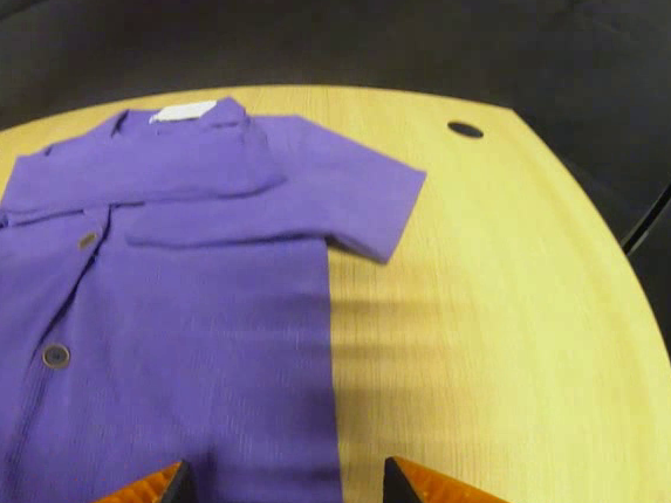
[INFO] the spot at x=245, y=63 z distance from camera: 53.9 cm
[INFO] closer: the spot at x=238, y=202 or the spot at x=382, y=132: The spot at x=238, y=202
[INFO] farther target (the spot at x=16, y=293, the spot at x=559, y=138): The spot at x=559, y=138
